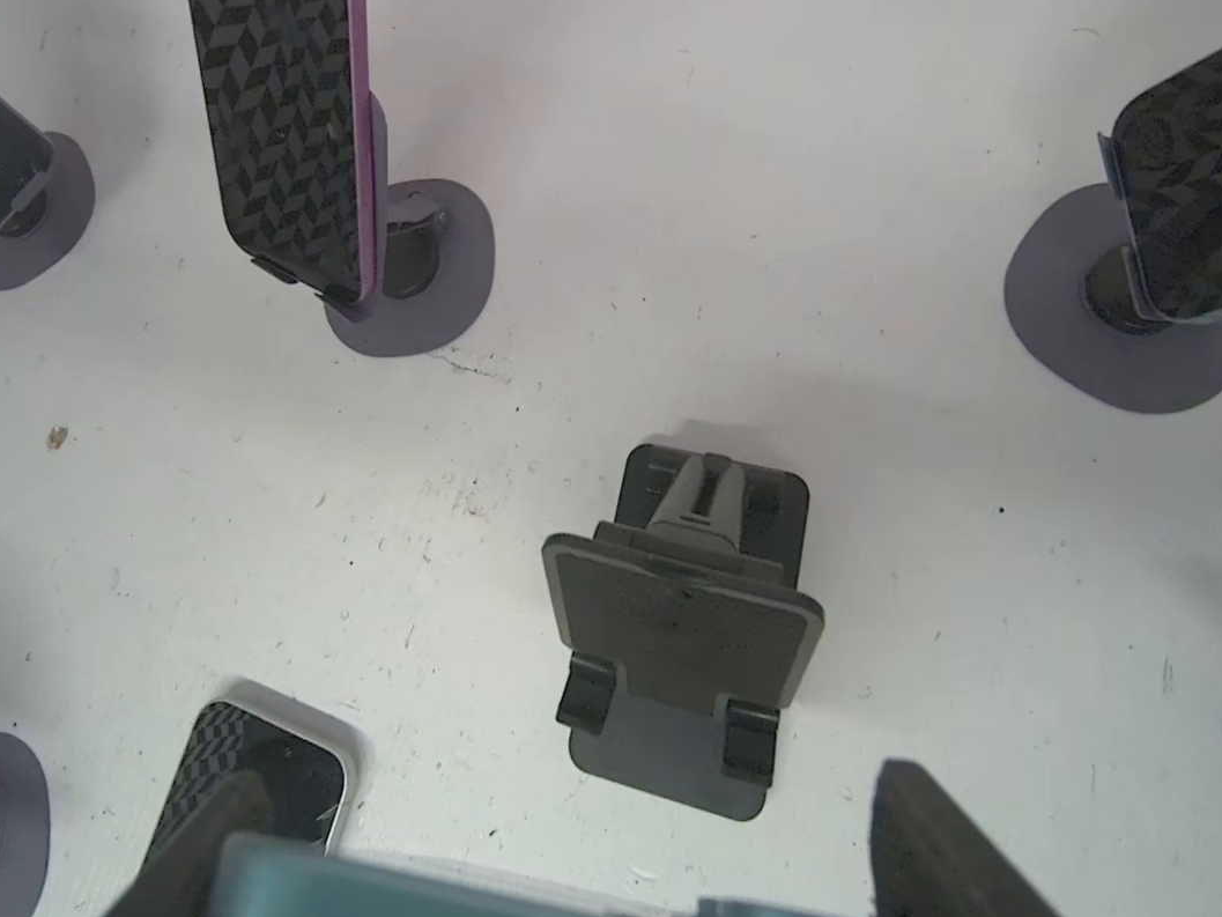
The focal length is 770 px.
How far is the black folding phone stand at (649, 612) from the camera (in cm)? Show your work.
Actual span ≈ 6.5 cm
Opposite edges: (548, 581), (807, 660)
Span in pixels = √((807 − 548)² + (660 − 581)²) = 271 px
Depth = focal length × actual span ÷ span in pixels = 770 × 6.5 ÷ 271 = 18.5 cm
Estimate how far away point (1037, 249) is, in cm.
30.0
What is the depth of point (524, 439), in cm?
32.1
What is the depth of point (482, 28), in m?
0.386
